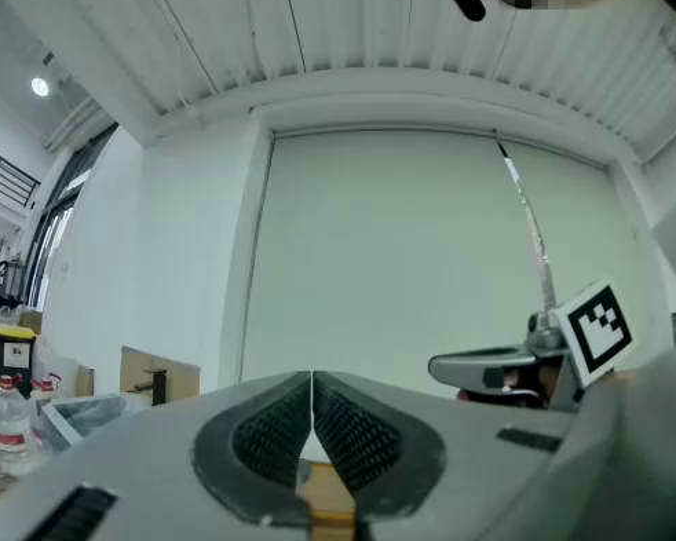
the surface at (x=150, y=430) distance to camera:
38mm
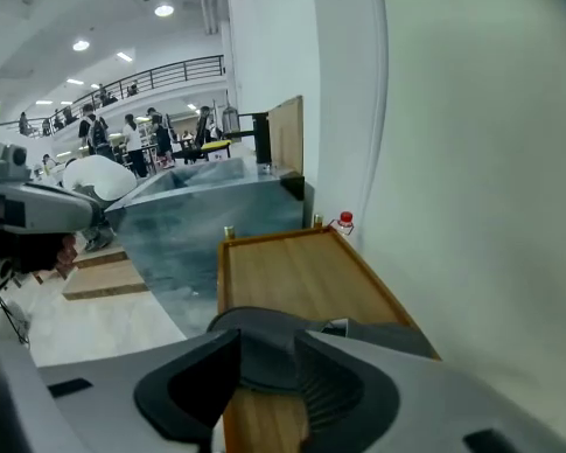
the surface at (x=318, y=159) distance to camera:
418mm
